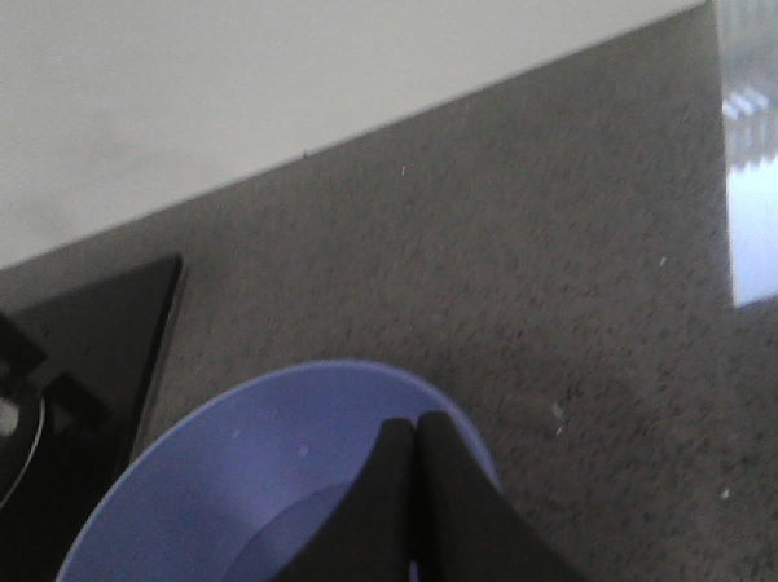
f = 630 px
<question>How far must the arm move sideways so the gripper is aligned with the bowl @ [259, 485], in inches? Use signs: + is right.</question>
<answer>-2.6</answer>
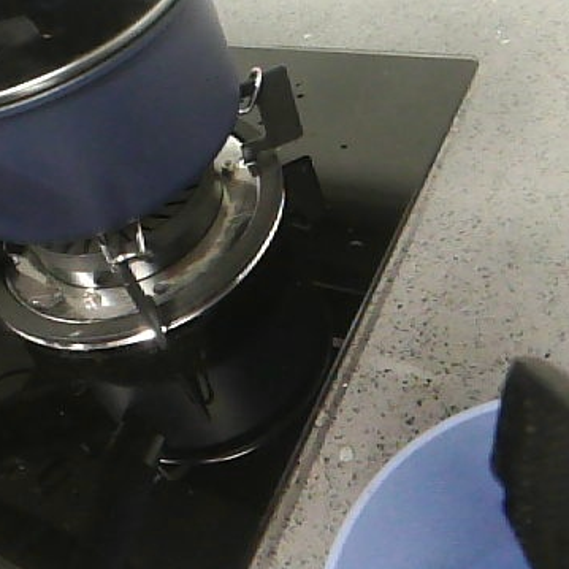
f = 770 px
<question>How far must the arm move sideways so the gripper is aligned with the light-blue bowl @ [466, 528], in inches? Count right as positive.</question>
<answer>+2.8</answer>
